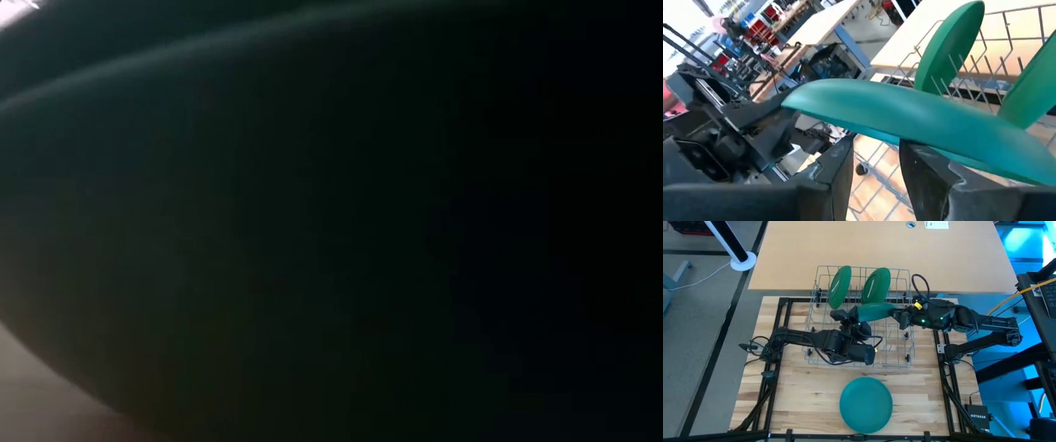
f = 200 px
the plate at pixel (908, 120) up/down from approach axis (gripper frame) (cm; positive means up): 1.6
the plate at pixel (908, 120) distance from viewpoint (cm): 9.7
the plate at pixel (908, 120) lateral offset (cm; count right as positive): 1.4
